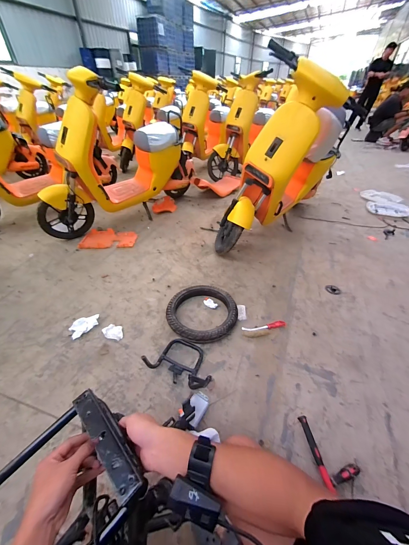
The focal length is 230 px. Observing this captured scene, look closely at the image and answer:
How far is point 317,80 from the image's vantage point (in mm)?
1042

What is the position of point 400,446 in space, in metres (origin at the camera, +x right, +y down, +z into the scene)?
(0.666, 0.591, 0.769)

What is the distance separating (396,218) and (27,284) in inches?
118.25

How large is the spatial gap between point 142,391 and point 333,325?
0.95 metres

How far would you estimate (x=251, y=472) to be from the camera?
324 millimetres

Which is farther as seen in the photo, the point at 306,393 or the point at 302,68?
the point at 302,68

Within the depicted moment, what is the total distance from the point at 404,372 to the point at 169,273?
124.5 centimetres

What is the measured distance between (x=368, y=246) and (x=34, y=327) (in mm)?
2190

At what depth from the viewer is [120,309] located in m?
1.22

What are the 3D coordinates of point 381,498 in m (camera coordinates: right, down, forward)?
(0.532, 0.682, 0.683)

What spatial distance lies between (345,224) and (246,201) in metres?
1.09

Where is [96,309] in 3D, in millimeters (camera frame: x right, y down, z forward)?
(-570, 196, 1200)

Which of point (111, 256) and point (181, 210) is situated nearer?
point (111, 256)

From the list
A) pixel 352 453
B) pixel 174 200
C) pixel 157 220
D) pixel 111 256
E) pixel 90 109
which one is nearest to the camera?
pixel 352 453

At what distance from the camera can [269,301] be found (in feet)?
4.13

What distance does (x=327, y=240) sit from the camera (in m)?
1.69

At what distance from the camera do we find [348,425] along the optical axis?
2.689 feet

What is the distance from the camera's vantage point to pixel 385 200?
7.118 feet

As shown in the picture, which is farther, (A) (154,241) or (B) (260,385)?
(A) (154,241)

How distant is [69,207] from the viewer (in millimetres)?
1524

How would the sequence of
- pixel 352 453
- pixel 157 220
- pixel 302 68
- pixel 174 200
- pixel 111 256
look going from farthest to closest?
pixel 174 200 → pixel 157 220 → pixel 111 256 → pixel 302 68 → pixel 352 453

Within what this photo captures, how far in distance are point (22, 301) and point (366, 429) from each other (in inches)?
65.74

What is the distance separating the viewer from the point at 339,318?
1.18 m
